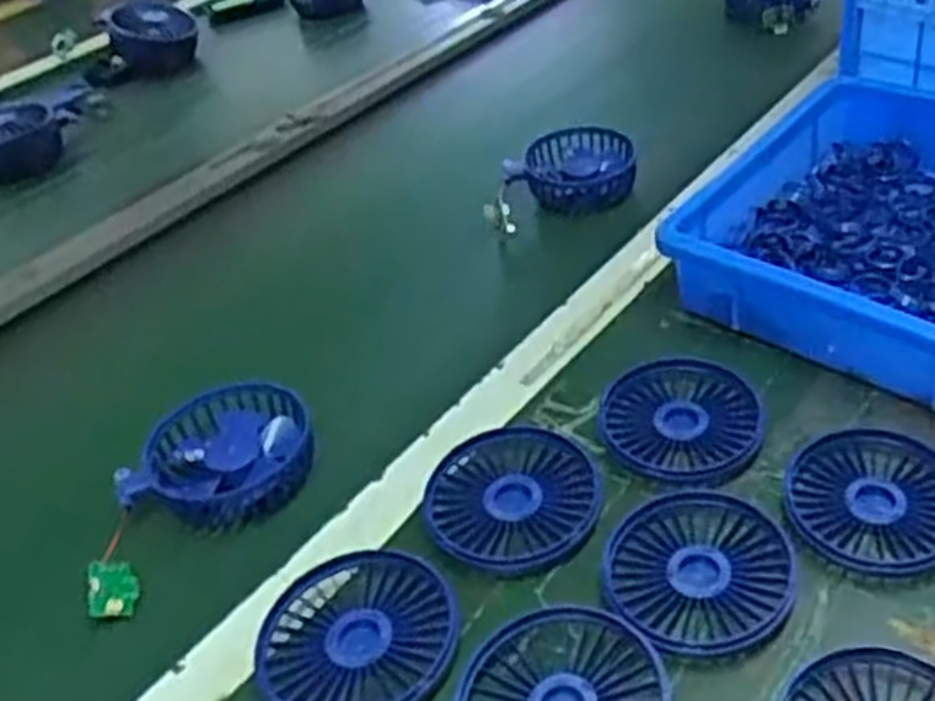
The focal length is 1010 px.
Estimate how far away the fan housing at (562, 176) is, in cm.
80.0
